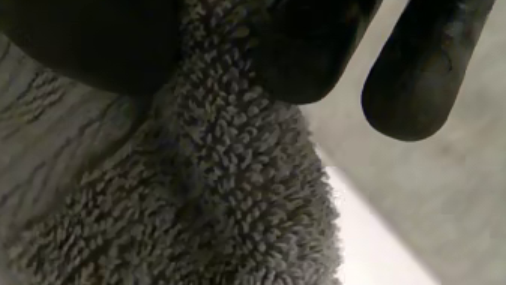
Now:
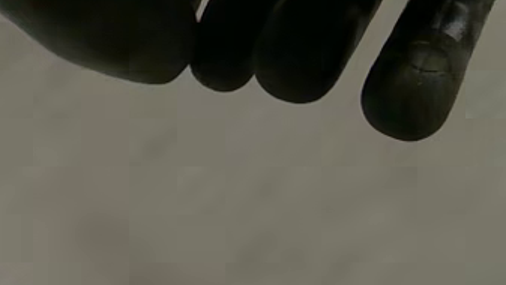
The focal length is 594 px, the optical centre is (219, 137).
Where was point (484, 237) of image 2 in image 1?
out of view
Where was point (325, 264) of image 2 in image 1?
out of view
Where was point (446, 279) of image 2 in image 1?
out of view
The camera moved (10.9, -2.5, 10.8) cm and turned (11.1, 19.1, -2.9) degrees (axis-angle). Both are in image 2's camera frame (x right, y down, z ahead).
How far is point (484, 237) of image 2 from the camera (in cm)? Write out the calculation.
Match in image 1: out of view, so can't triangulate
Depth ≈ 53.1 cm
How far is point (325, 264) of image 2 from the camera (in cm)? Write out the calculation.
Match in image 1: out of view, so can't triangulate
Depth ≈ 54.0 cm
